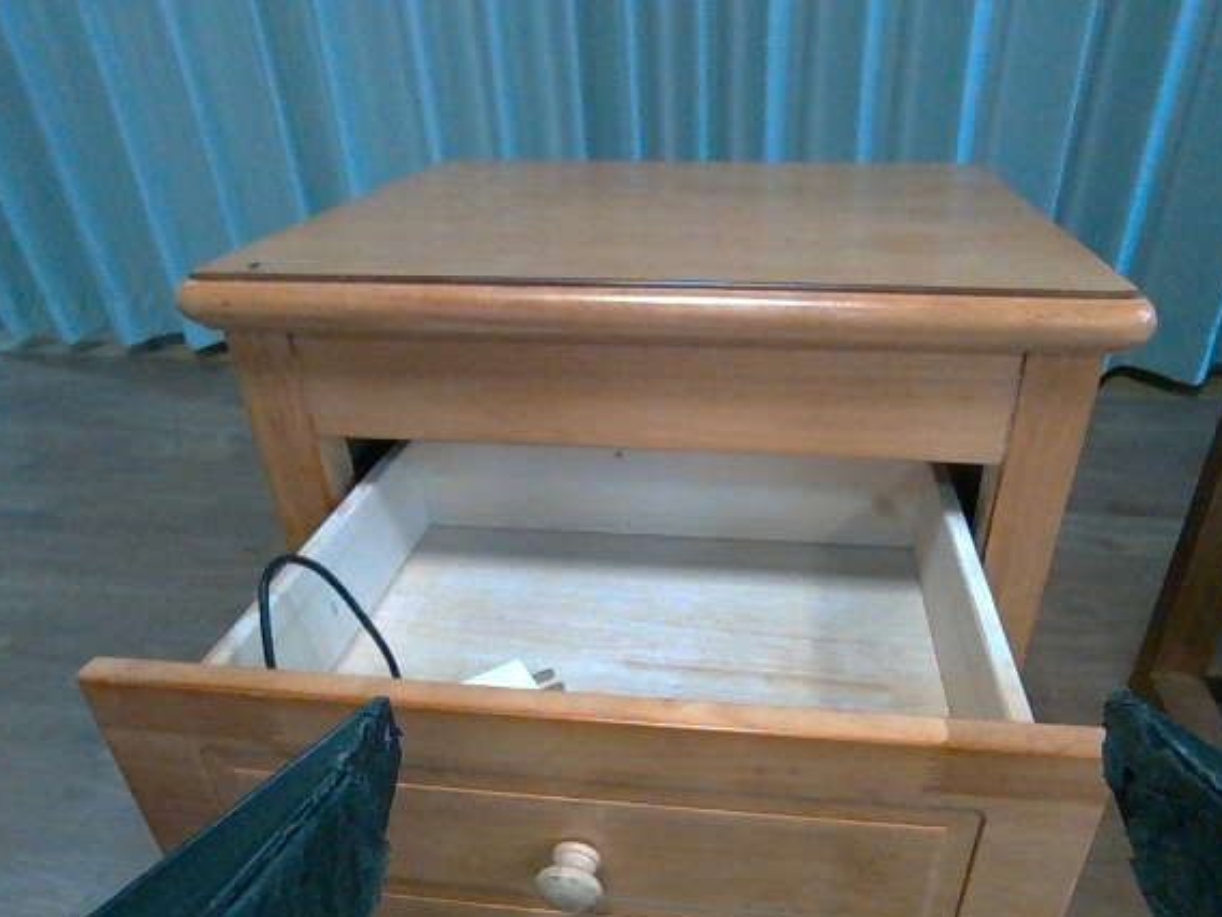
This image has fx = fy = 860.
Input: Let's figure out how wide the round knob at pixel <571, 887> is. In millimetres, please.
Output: 21 millimetres
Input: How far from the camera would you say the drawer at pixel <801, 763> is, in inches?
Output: 11.3 inches
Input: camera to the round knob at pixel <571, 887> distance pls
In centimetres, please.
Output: 30.8 centimetres
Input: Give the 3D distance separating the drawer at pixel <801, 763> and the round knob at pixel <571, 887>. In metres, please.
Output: 0.097 metres
